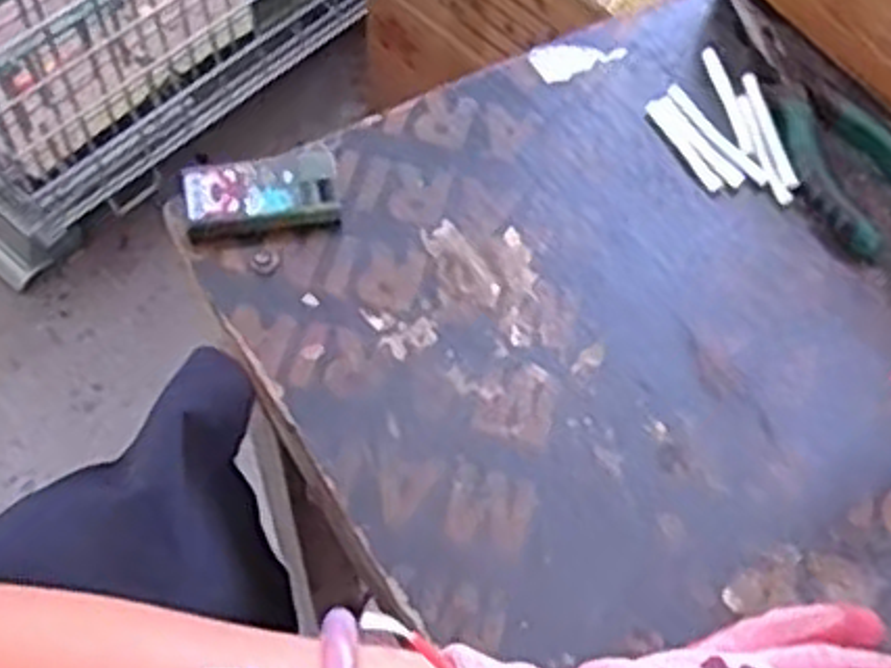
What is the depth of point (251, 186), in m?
0.52
